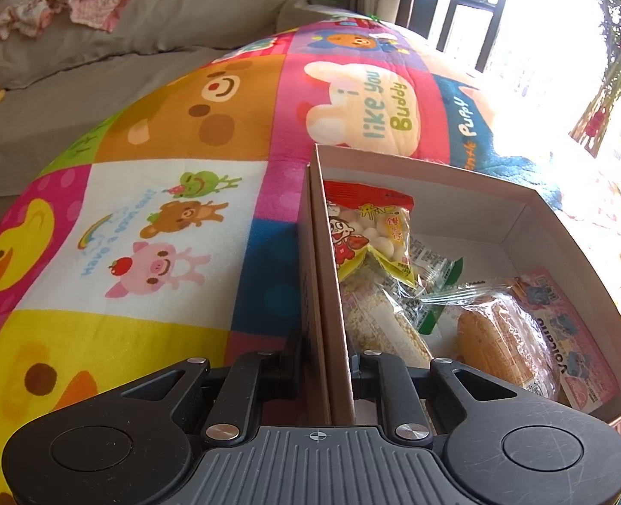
Say how far the point at (56, 145) is from the point at (423, 378). [centimetres] approximately 79 cm
Out of the point at (515, 69) and the point at (270, 1), which one is the farther away? the point at (515, 69)
Tell which is farther away: the point at (423, 378) or the point at (454, 277). the point at (454, 277)
depth from camera for the point at (465, 220)
[centimetres] approximately 24 cm
Find the distance between the point at (304, 59) and the camera. [centimetres] approximately 36 cm
